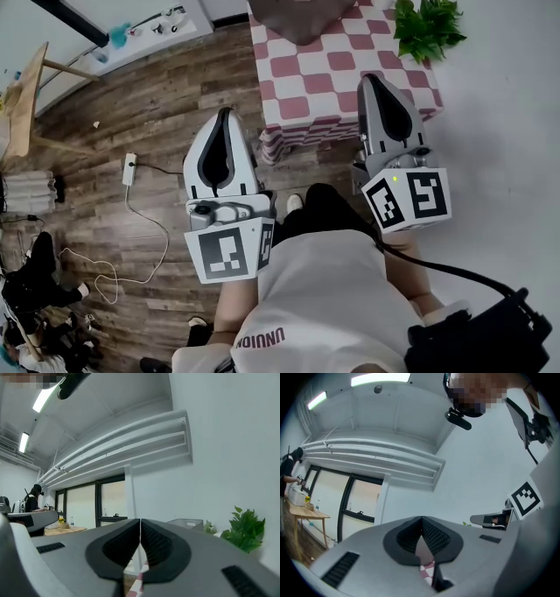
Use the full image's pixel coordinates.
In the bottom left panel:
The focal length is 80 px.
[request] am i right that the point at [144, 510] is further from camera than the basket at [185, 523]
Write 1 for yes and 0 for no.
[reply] 1
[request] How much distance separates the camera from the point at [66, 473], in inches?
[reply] 60 inches
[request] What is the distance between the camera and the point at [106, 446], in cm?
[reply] 111 centimeters
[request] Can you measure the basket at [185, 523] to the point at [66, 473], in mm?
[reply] 2236 millimeters
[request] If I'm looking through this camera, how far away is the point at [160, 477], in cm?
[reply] 119 centimeters
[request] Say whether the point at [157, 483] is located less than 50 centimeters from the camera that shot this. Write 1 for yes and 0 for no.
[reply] 0
